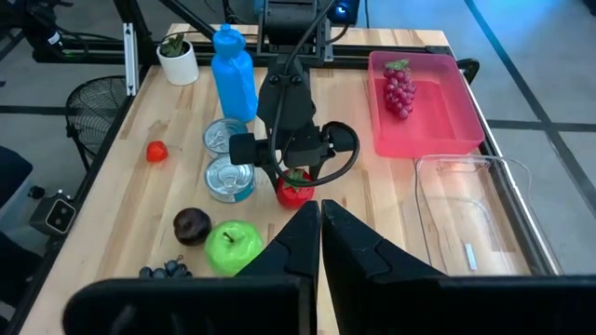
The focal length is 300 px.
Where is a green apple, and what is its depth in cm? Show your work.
Pixel: (235, 241)
Edge pixels: (210, 262), (254, 227)
Apparent size = sqrt((254 - 210)^2 + (262 - 227)^2) = 56 px
Actual size ≈ 7.4 cm
Distance = focal length * actual size / apparent size = 300 * 7.4 / 56 = 39.6 cm
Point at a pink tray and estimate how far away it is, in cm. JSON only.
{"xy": [441, 129], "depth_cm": 62.3}
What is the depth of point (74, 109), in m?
1.170
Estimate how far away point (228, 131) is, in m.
0.574
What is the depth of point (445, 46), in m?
0.768
